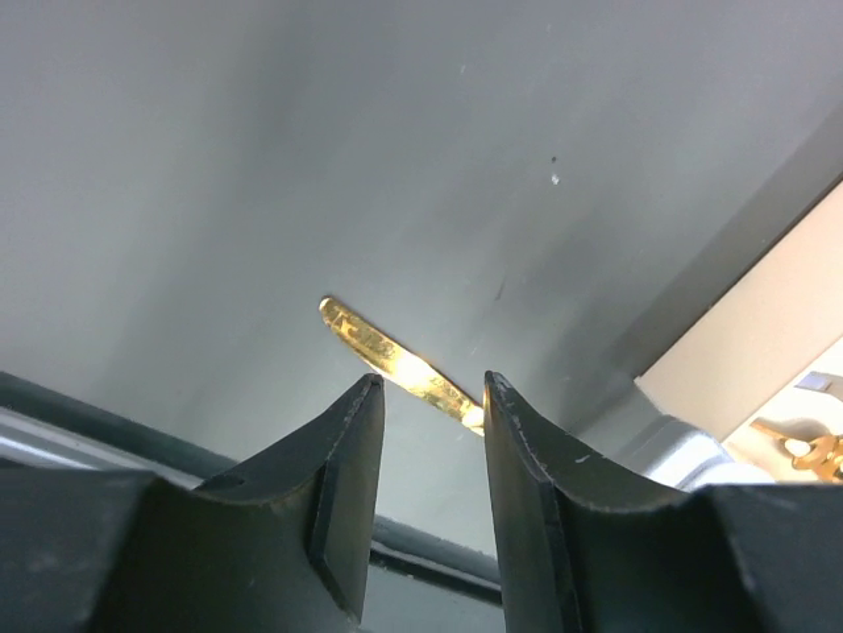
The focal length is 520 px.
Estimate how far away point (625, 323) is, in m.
0.297
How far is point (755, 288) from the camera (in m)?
0.286
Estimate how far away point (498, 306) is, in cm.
27.8
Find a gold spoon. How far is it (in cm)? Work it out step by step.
Location: (393, 361)
Edges: (392, 381), (411, 354)
Span in the image = √((411 - 392)² + (381 - 354)²) = 33 px
Actual span ≈ 1.9 cm
Distance from the camera = focal length · actual span / span in the image = 520 · 1.9 / 33 = 29.9 cm
